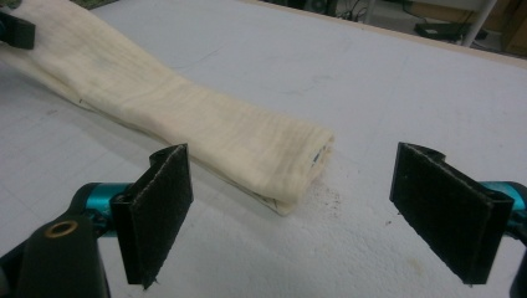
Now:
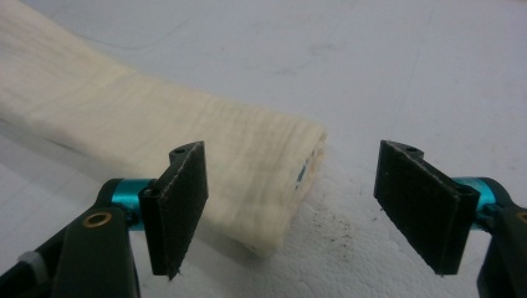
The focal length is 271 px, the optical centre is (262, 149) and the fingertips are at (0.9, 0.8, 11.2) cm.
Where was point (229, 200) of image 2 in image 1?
[263, 172]
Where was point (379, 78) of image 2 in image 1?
[365, 102]
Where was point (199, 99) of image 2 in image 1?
[242, 106]
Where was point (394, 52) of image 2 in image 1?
[377, 85]
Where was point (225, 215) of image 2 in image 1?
[261, 180]
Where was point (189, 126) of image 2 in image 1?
[234, 122]
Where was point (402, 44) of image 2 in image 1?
[382, 79]
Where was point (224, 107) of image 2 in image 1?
[260, 113]
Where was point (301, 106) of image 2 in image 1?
[307, 117]
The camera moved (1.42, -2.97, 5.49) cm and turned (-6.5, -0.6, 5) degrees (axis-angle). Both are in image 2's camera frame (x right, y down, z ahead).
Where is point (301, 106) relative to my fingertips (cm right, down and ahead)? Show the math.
Same point in image 1: (307, 117)
Lens distortion: small
With the camera's turn undone = (307, 117) rotated by (6.5, 0.6, -5) degrees = (307, 81)
Parallax in y = 81 - 106 = -25 px
Pixels from centre = 81 - 149 = -68 px
Depth = (focal length * move down - pixels from centre * move ahead) / parallax = (271 * (-2.97) - (-68) * 5.49) / (-25) = (-804.87 - (-373.32)) / (-25) = -431.55 / (-25) = 17.3 cm
Right of the camera = (x - centre x) * depth / focal length = (301 - 262) * 17.3 / 271 = 2.5 cm
Down from the camera = (y - centre y) * depth / focal length = (106 - 149) * 17.3 / 271 = -2.7 cm
Offset = (right, down, depth) - fingertips = (2.5, -2.7, 17.3) - (0.9, 0.8, 11.2) = (1.6, -3.5, 6.1) cm
Would the fingertips close on that exact spot? no
